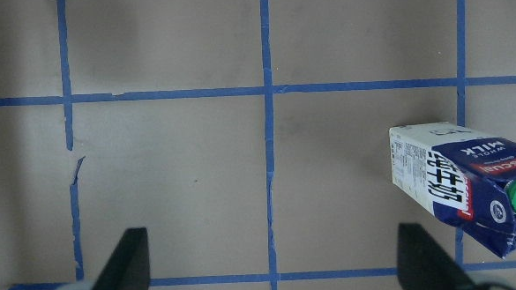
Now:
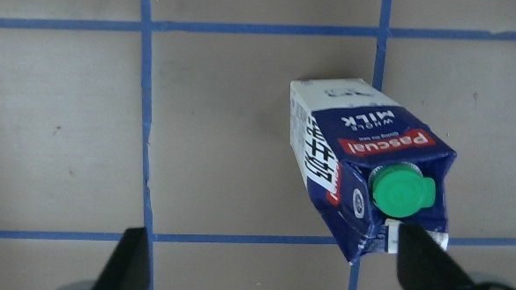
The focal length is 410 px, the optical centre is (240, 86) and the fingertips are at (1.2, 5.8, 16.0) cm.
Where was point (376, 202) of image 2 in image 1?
[514, 208]
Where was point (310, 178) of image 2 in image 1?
[437, 202]
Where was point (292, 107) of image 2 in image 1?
[396, 149]
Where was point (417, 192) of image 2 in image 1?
out of view
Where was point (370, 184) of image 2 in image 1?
[506, 195]
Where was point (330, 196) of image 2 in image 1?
[461, 213]
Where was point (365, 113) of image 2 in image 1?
[478, 144]
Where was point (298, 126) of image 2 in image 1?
[412, 162]
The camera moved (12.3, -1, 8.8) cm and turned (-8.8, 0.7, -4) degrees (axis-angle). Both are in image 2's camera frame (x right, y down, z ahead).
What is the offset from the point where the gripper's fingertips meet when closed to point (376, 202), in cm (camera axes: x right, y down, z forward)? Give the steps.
Same point in image 1: (514, 208)
Lens distortion: small
Corrected for the turn = (514, 208) rotated by (8.8, -0.7, 4) degrees = (491, 159)
Parallax in x = 491 − 376 = 115 px
Pixels from centre = 491 − 240 = 251 px
Depth = (focal length × move right − pixels from centre × move ahead) ÷ parallax = (410 × 12.3 − 251 × 8.8) ÷ 115 = (5043 − 2208.8) ÷ 115 = 2834.2 ÷ 115 = 24.6 cm
Right of the camera = (x − centre x) × depth ÷ focal length = (376 − 240) × 24.6 ÷ 410 = 8.2 cm
Down from the camera = (y − centre y) × depth ÷ focal length = (202 − 86) × 24.6 ÷ 410 = 7.0 cm
Offset = (right, down, depth) − fingertips = (8.2, 7.0, 24.6) − (1.2, 5.8, 16.0) = (7.0, 1.2, 8.6) cm
Is that point where the fingertips would close? no
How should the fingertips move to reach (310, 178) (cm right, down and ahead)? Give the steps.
Same point in image 1: (437, 202)
Lens distortion: small
Corrected for the turn = (437, 202) rotated by (8.8, -0.7, 4) degrees = (418, 149)
Parallax in x = 418 − 310 = 108 px
Pixels from centre = 418 − 240 = 178 px
Depth = (focal length × move right − pixels from centre × move ahead) ÷ parallax = (410 × 12.3 − 178 × 8.8) ÷ 108 = (5043 − 1566.4) ÷ 108 = 3476.6 ÷ 108 = 32.2 cm
Right of the camera = (x − centre x) × depth ÷ focal length = (310 − 240) × 32.2 ÷ 410 = 5.5 cm
Down from the camera = (y − centre y) × depth ÷ focal length = (178 − 86) × 32.2 ÷ 410 = 7.2 cm
Offset = (right, down, depth) − fingertips = (5.5, 7.2, 32.2) − (1.2, 5.8, 16.0) = (4.3, 1.4, 16.2) cm
Is that point where the fingertips would close? no
